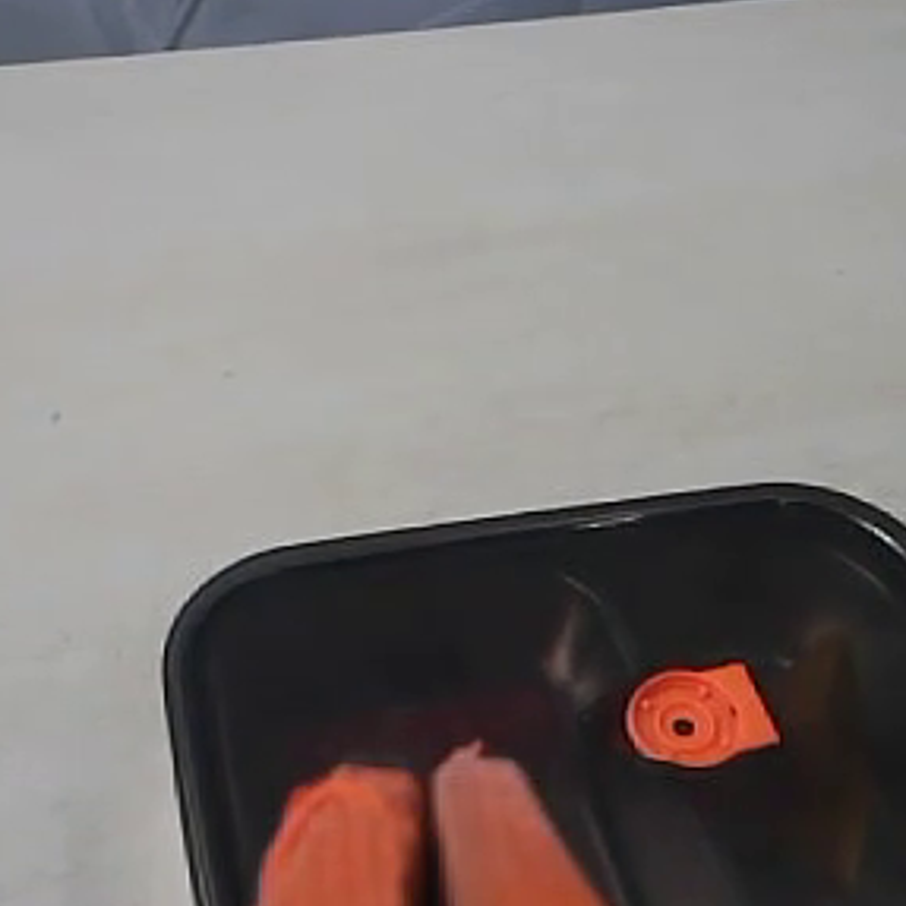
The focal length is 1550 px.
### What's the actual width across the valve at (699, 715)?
Something like 3.6 cm.

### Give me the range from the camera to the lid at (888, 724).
Depth: 44.9 cm.

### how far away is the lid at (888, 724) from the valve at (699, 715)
The distance is about 7.5 cm.

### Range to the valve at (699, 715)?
Roughly 40.8 cm.

